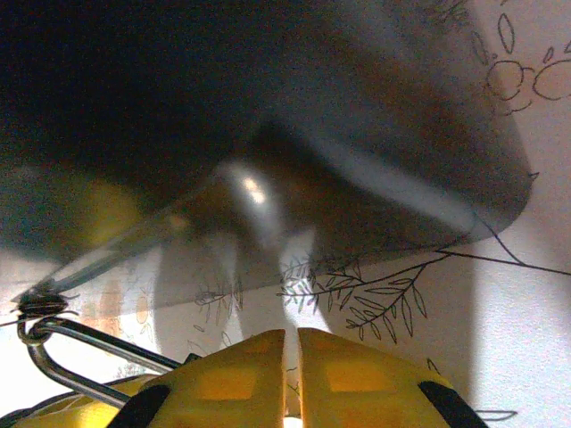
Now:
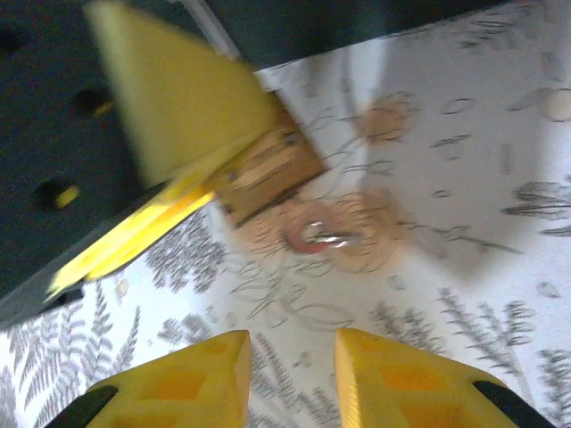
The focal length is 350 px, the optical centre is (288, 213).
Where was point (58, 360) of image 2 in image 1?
out of view
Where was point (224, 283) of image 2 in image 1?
out of view
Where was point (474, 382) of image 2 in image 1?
on the gripper
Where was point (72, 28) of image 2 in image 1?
out of view
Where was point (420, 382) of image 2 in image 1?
on the gripper
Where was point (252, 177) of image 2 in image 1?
out of view
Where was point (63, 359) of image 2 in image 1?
out of view
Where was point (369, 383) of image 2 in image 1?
on the gripper
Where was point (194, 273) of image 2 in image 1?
out of view
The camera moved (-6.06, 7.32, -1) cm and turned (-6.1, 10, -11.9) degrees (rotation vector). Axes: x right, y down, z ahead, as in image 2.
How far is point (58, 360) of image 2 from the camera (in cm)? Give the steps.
In image 1: out of view, so can't triangulate
Estimated depth: about 19.4 cm
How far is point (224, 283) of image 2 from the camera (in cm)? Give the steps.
In image 1: out of view, so can't triangulate
Estimated depth: about 14.1 cm
